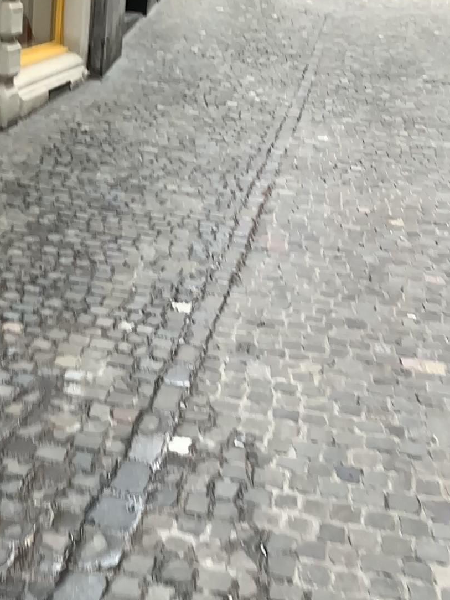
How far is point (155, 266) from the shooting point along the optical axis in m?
4.40

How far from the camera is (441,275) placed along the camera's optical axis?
460 centimetres

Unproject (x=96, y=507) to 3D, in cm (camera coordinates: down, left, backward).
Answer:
(61, 38, -259)

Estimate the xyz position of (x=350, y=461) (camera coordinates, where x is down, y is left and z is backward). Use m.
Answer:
(0.54, -0.42, -2.96)

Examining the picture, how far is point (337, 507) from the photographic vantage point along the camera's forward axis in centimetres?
271

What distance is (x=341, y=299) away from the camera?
4.21 meters

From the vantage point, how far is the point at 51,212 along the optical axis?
15.8ft

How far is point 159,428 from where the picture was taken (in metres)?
3.04

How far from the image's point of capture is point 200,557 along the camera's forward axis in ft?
7.97

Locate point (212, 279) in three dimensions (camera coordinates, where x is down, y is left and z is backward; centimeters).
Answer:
(-10, 6, -435)

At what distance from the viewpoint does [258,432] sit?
307cm

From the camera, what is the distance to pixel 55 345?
11.6ft
